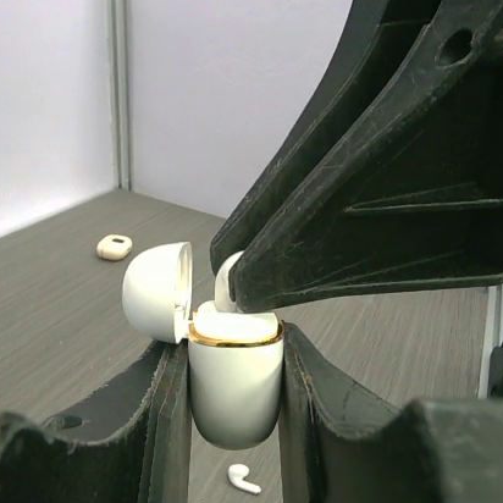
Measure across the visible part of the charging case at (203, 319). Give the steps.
Real span ≈ 5.0 cm
Opposite edges: (157, 247), (273, 427)
Apparent span = √((273 - 157)² + (427 - 247)²) = 214 px
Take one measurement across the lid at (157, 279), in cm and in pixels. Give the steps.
Real span ≈ 2.1 cm
Opposite edges: (157, 247), (157, 340)
Apparent span = 340 - 247 = 93 px
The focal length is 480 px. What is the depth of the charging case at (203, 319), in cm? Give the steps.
Distance = focal length · real span / apparent span = 480 · 5.0 / 214 = 11.2 cm
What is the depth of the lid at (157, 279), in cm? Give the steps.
Distance = focal length · real span / apparent span = 480 · 2.1 / 93 = 10.8 cm
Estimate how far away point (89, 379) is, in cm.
49.2
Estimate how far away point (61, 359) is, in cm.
51.5
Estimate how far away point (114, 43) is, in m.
0.869
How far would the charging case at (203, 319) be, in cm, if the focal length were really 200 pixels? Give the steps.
Distance = focal length · real span / apparent span = 200 · 5.0 / 214 = 4.7 cm
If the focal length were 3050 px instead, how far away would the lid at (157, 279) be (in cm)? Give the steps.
Distance = focal length · real span / apparent span = 3050 · 2.1 / 93 = 68.9 cm
